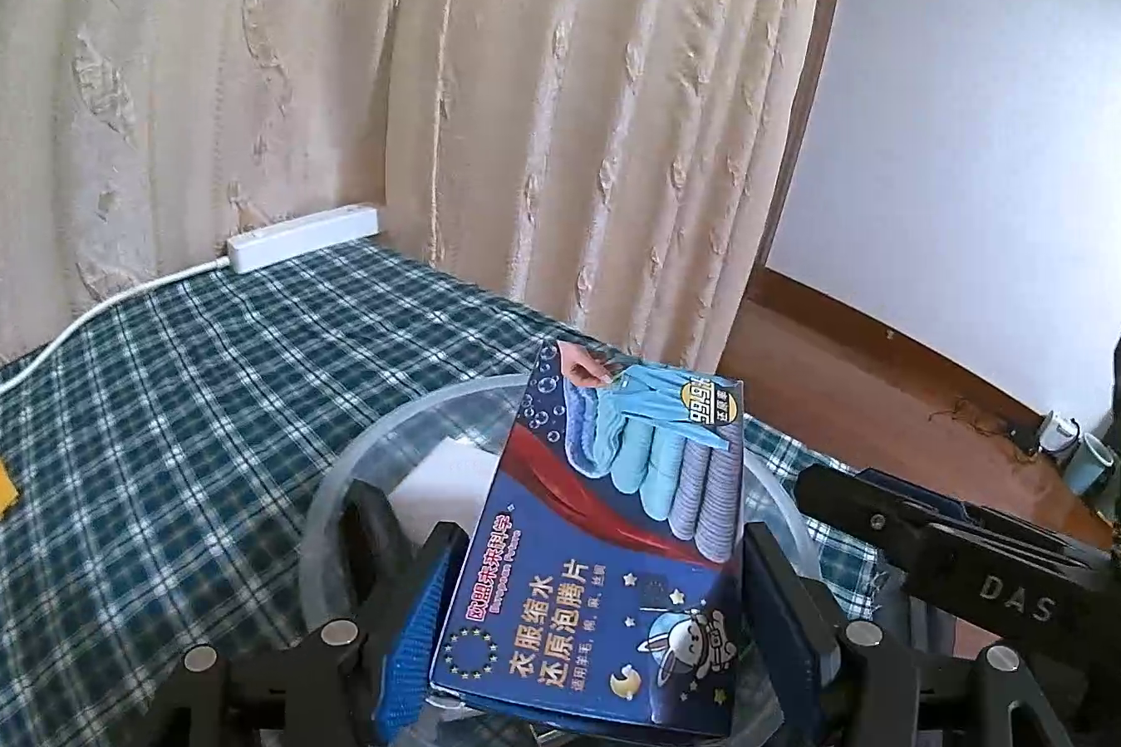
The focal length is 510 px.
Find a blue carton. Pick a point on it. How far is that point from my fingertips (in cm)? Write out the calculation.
Where the fingertips would meet: pixel (597, 530), depth ≈ 13.1 cm
Blue carton: pixel (607, 558), depth ≈ 9.9 cm
Ahead = object depth − fingertip depth = 9.9 − 13.1 = -3.2 cm
Right of the fingertips ≈ 0.2 cm
Down from the fingertips ≈ -0.2 cm
Total distance = √(ahead² + right² + down²) = √((-3.2)² + 0.2² + (-0.2)²) = 3.2 cm
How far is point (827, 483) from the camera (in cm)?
16.0
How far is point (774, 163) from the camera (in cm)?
121.9
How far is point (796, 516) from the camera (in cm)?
23.3
